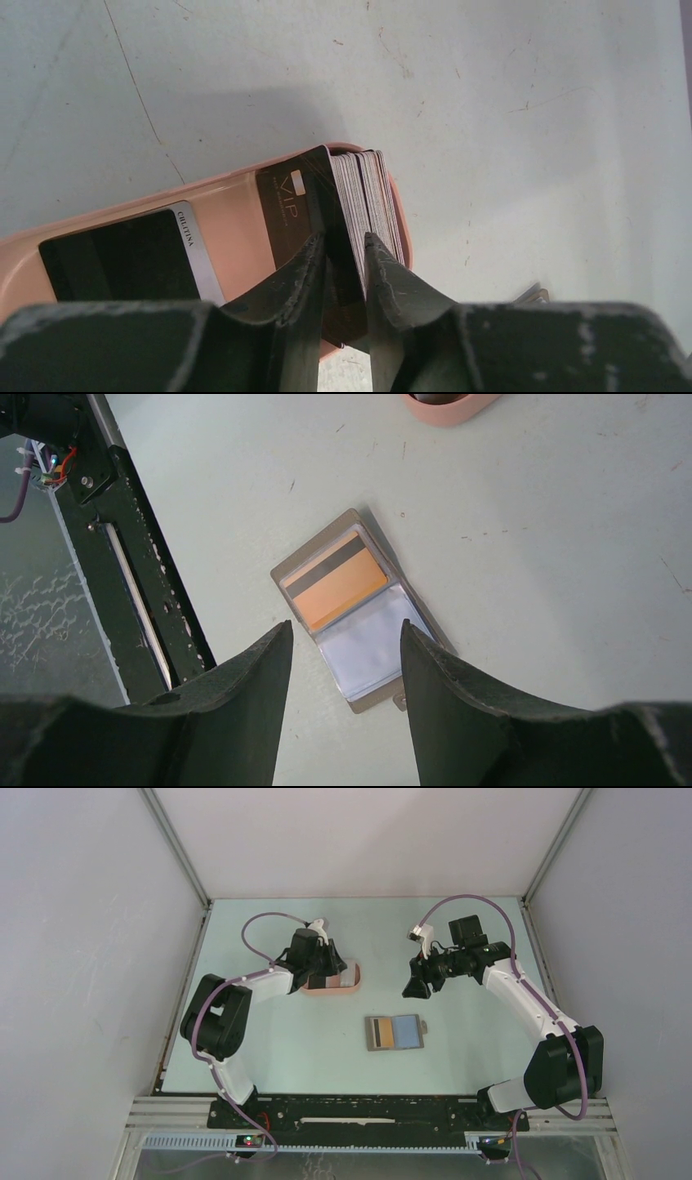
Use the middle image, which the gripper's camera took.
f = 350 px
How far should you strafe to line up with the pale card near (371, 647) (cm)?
Right 2.2 cm.
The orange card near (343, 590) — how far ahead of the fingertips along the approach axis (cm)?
11.7 cm.
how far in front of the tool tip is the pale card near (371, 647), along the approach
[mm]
75 mm.
